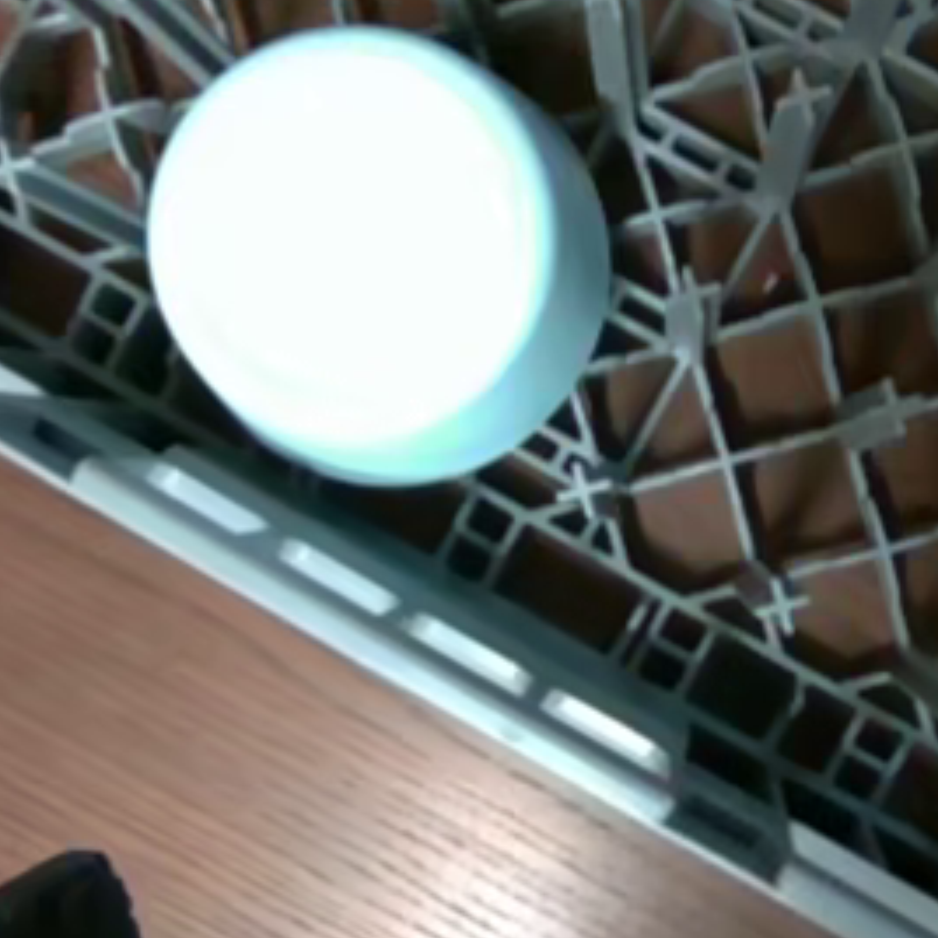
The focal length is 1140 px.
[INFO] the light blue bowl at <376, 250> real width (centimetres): 11.3
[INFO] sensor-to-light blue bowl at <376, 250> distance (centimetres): 26.5
